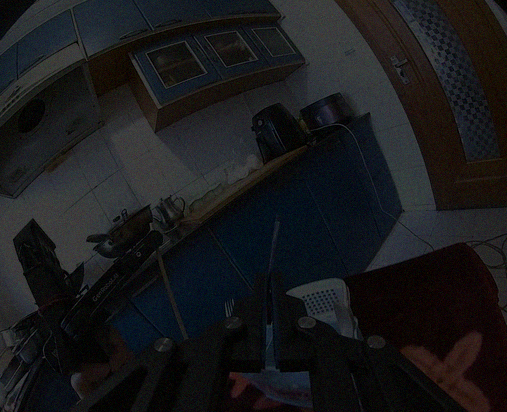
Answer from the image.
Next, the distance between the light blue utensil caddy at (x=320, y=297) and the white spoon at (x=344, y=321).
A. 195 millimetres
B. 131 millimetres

A

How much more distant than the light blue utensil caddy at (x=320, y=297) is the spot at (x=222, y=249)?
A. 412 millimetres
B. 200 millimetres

A

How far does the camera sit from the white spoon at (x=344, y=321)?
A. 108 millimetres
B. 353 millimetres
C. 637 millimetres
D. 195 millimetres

D

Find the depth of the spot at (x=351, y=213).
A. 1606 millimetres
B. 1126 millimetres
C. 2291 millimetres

B

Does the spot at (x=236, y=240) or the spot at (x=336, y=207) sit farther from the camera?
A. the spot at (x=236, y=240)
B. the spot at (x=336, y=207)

B

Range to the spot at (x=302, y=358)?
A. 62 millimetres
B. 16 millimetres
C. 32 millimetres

A

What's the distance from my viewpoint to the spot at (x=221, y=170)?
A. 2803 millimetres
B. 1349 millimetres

B

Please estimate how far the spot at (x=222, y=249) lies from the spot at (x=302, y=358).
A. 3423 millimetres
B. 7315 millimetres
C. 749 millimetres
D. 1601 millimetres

C

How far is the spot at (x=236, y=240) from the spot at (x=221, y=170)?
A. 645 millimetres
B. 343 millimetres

A

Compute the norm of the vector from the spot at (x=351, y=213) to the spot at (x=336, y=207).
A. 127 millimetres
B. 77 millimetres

A

